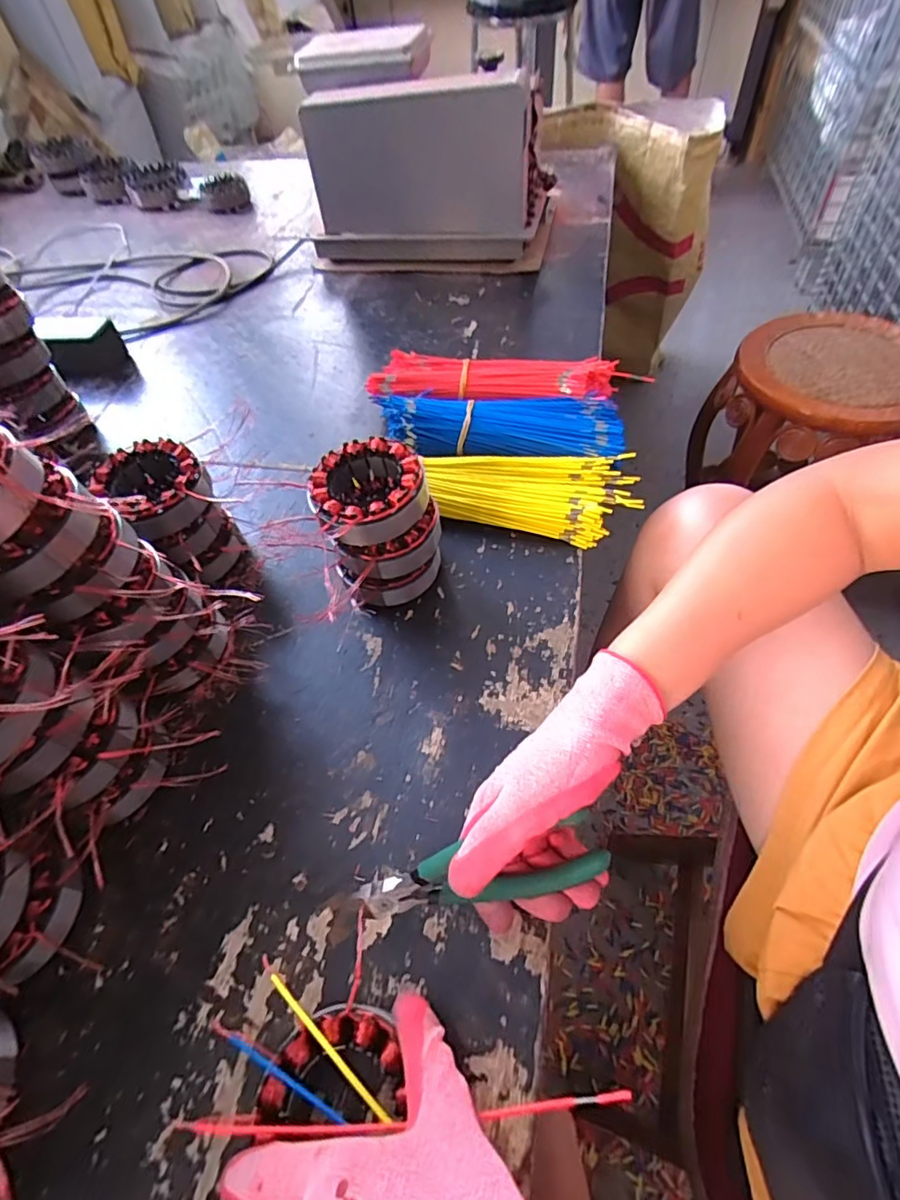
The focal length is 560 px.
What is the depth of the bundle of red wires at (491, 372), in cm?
62.2
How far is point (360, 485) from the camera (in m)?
0.413
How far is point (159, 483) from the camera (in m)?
0.440
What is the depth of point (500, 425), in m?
0.556
